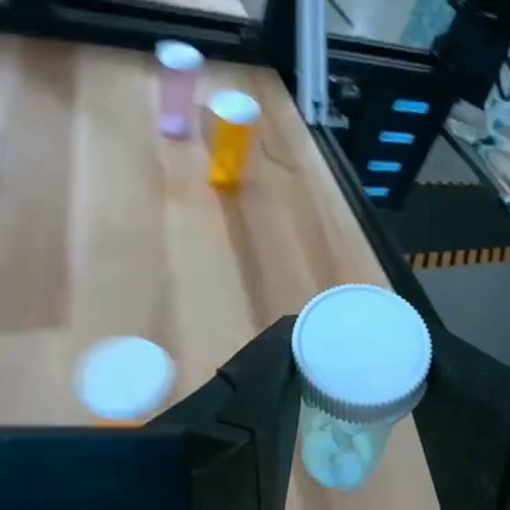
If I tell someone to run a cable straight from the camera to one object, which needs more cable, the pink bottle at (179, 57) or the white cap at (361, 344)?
the pink bottle
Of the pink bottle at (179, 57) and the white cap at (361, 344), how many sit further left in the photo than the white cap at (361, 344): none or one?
one
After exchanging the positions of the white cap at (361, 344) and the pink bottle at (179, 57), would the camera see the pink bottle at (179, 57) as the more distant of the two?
no
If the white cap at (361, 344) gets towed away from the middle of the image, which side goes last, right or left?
left
